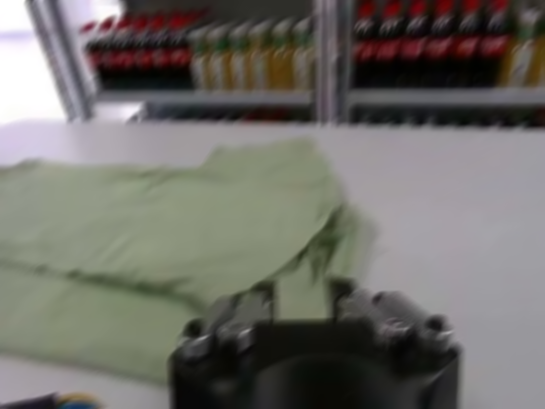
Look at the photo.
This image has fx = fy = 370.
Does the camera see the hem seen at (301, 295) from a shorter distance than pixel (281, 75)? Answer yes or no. yes
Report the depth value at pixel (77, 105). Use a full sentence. Pixel (77, 105) has a depth from the camera of 88.5 inches.
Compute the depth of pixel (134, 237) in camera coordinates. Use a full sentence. The camera's distance to pixel (134, 237) comes out to 16.6 inches.
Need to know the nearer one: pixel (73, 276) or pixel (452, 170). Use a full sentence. Of pixel (73, 276) and pixel (452, 170), the one in front from the camera's view is pixel (73, 276).
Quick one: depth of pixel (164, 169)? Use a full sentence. From the lens, pixel (164, 169) is about 21.9 inches away.
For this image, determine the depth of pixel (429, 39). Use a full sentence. The distance between the lens and pixel (429, 39) is 40.4 inches.
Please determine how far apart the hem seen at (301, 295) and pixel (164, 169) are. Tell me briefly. Straight-line distance, the hem seen at (301, 295) to pixel (164, 169): 12.8 inches.
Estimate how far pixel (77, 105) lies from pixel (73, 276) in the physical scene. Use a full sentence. From pixel (73, 276) to pixel (77, 105) it is 86.7 inches.
